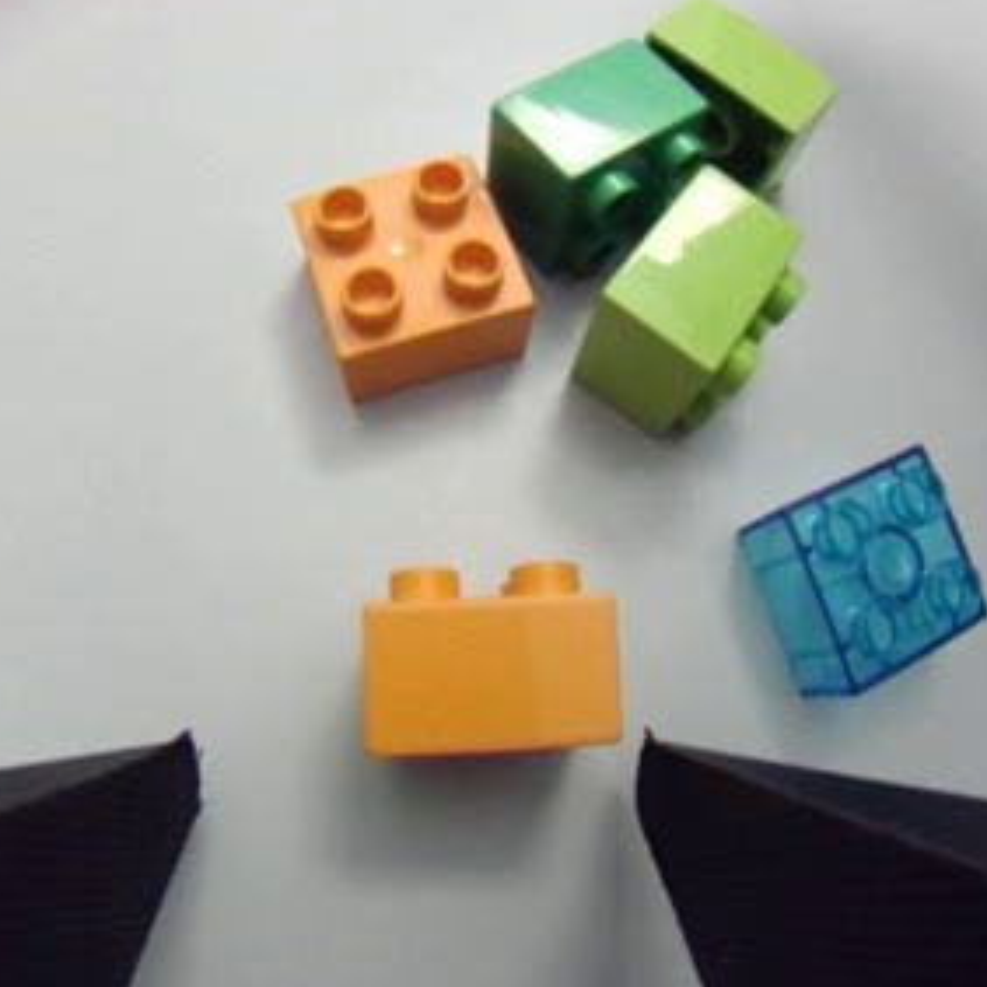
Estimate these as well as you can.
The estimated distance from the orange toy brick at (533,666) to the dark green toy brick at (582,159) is 74 millimetres.
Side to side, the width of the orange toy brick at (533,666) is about 18 millimetres.
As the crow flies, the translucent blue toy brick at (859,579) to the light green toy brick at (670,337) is 48 millimetres.
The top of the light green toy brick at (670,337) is 31 millimetres above the table.
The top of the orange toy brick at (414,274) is 23 millimetres above the table.
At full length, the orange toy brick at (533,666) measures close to 31 millimetres.
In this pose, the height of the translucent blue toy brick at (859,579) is 20 millimetres.
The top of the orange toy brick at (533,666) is 31 millimetres above the table.
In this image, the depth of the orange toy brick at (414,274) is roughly 117 millimetres.
